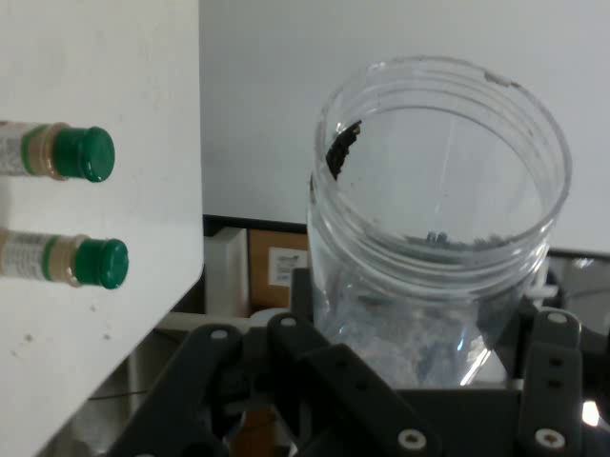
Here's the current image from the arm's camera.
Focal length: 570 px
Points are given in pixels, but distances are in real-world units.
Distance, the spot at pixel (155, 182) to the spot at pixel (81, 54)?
Roughly 7.8 in in a straight line.

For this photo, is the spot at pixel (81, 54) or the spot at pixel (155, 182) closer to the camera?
The spot at pixel (81, 54) is closer to the camera.

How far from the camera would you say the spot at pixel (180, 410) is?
Depth: 4.3 in.

